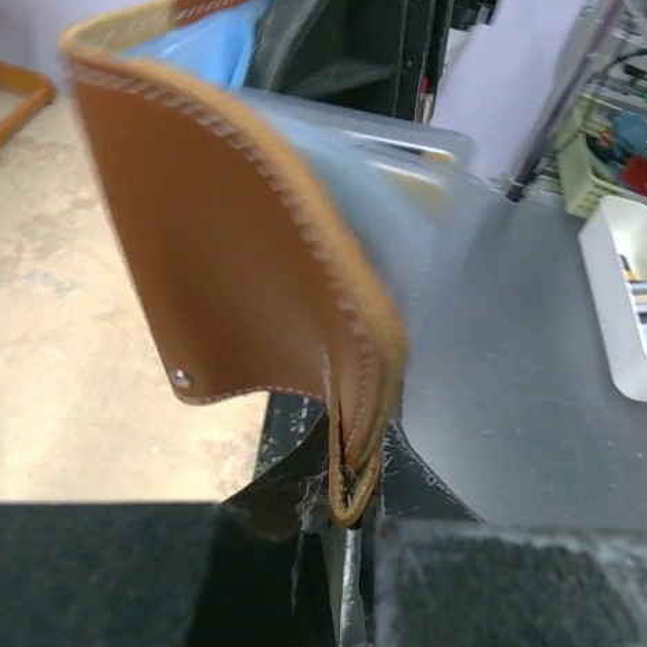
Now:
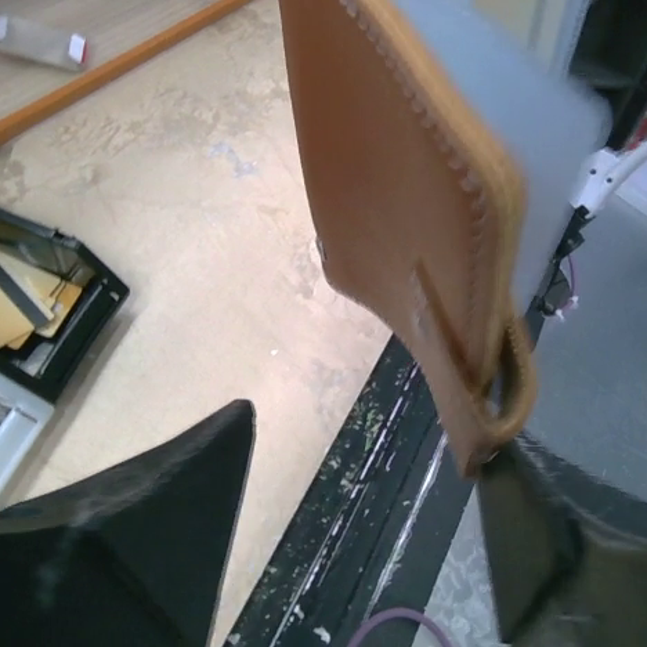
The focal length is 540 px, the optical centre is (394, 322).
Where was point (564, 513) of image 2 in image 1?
on the gripper
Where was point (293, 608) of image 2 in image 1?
out of view
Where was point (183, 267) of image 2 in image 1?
[29, 406]
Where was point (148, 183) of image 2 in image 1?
out of view
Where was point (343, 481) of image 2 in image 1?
hidden
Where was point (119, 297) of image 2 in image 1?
out of view
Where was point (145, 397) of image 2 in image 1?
hidden
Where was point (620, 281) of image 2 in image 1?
[471, 253]
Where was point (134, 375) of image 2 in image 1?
hidden
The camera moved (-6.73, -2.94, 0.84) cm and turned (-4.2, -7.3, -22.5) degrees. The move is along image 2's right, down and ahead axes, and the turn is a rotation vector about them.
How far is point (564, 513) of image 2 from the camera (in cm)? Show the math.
Match in image 1: it moves with the camera, so can't triangulate
Estimated depth: about 7.5 cm
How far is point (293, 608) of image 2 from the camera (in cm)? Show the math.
Match in image 1: out of view, so can't triangulate
Estimated depth: about 45.7 cm
